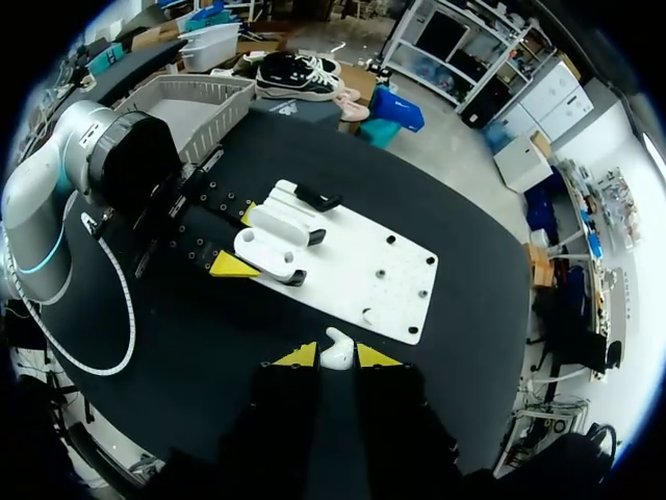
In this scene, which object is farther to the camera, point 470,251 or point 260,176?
point 470,251

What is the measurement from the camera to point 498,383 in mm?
336

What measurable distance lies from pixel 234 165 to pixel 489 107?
10.397 ft

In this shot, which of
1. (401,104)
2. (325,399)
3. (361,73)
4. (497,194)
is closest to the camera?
(325,399)

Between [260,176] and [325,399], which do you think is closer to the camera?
[325,399]

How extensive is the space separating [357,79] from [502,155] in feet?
6.929

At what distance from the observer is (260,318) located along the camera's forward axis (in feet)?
0.887

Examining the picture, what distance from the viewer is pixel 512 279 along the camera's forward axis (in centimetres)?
42.3

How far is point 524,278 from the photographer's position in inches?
17.52

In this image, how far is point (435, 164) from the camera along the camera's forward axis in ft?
5.280

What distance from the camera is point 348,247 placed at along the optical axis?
0.322 metres

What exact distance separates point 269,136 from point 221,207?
285 mm

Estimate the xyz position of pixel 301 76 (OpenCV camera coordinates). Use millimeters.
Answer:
(-111, -566, 488)

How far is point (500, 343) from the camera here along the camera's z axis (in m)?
0.362

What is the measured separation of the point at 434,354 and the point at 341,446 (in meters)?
0.210

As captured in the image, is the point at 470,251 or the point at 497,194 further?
the point at 497,194

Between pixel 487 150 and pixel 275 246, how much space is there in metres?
3.078

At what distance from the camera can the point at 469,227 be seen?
0.420 meters

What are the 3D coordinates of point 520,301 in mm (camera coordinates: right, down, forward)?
(473, 103, 415)

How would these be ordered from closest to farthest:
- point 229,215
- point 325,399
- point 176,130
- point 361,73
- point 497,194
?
1. point 229,215
2. point 325,399
3. point 176,130
4. point 361,73
5. point 497,194

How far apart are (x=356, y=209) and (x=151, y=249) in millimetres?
297

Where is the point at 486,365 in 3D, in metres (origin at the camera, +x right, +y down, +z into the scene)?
(0.306, 0.213, 0.339)

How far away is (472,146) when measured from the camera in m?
1.956
